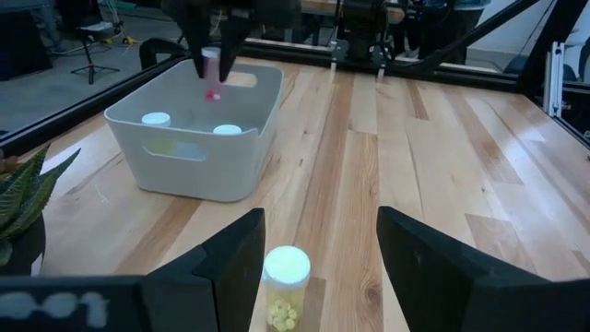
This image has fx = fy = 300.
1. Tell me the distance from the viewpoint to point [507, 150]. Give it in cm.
Roughly 44.1 centimeters.
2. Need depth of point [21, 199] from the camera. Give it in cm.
Roughly 16.1 centimeters.
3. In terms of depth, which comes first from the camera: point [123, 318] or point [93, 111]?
Point [123, 318].
